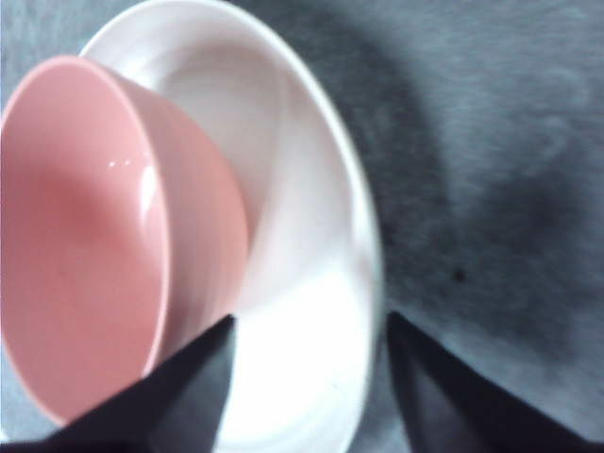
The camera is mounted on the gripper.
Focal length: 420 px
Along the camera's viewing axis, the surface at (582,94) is 11.0 cm out.
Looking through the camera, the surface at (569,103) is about 11.1 cm away.
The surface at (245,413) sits 17.4 cm from the camera.
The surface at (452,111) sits 12.8 cm from the camera.
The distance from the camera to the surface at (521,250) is 11.9 cm.
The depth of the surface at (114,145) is 19.0 cm.
